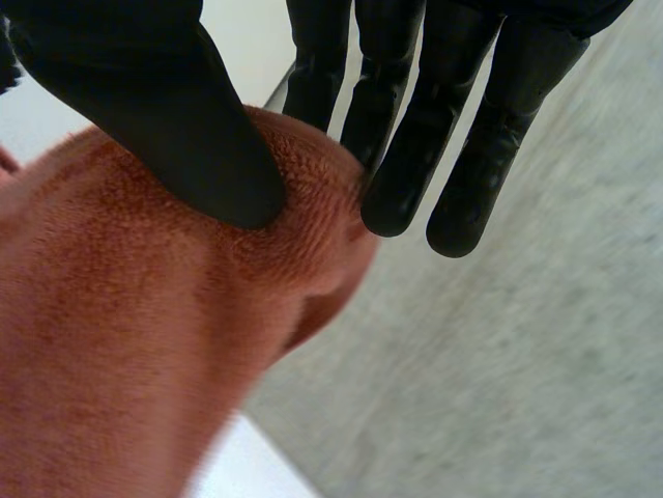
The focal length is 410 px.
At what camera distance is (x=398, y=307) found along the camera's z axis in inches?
25.88

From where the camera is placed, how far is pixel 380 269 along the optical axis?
2.266ft

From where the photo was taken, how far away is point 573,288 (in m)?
0.56

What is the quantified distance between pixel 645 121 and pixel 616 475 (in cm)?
47.0

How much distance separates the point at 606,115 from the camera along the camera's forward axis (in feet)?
1.96

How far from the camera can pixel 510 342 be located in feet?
1.88

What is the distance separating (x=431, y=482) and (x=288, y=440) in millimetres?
236

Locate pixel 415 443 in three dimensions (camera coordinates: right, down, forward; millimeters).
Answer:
(127, 286, 586)

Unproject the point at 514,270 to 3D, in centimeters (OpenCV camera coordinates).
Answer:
(27.4, 3.6, 59.7)

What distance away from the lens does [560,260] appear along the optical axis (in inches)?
22.56

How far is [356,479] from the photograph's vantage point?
23.90 inches

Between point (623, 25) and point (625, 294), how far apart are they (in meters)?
0.42

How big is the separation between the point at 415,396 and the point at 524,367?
6.22 inches

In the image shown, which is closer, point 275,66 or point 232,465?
point 232,465

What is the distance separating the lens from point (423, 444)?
58.2 centimetres

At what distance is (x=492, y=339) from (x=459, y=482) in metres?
0.20

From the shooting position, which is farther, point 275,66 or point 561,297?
point 275,66

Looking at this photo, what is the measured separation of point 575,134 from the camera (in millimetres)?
611

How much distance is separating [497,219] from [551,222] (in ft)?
0.24

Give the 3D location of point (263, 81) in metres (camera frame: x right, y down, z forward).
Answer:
(-0.150, -0.384, 0.952)

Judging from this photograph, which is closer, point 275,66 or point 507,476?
point 507,476
